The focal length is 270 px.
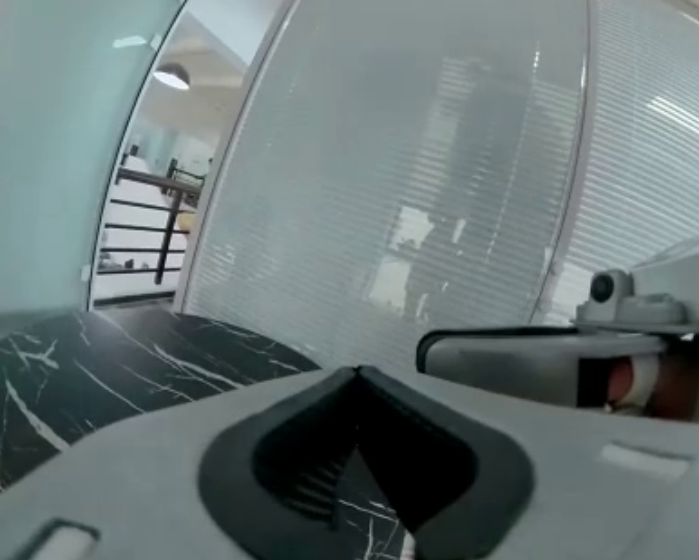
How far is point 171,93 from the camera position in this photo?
1.97m

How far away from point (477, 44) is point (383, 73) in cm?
31.9

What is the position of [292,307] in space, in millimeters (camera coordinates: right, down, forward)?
(-178, 87, 855)

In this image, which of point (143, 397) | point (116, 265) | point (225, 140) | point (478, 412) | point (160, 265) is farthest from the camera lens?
point (160, 265)

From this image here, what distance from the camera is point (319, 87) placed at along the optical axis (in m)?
0.77

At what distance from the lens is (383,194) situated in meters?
0.74

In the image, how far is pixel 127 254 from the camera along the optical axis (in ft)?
6.04

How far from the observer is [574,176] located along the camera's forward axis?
1.878 ft

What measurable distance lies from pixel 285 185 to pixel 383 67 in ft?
1.64

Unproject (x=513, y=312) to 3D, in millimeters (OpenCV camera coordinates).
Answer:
(431, 96, 662)

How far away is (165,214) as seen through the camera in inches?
79.80

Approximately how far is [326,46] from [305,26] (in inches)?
6.66

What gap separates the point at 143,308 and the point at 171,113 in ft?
7.83

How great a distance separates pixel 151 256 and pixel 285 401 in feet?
8.48

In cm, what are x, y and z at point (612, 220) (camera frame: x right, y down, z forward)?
(71.3, -13.7, 54.9)

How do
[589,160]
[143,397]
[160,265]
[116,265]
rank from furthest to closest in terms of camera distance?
[160,265] → [116,265] → [589,160] → [143,397]

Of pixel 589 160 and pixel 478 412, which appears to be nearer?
pixel 478 412

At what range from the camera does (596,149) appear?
54.0cm

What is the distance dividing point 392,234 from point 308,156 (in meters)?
0.37

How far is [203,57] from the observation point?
1.72 metres

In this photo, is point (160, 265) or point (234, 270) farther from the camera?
point (160, 265)

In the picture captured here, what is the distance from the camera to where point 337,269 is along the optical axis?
800mm
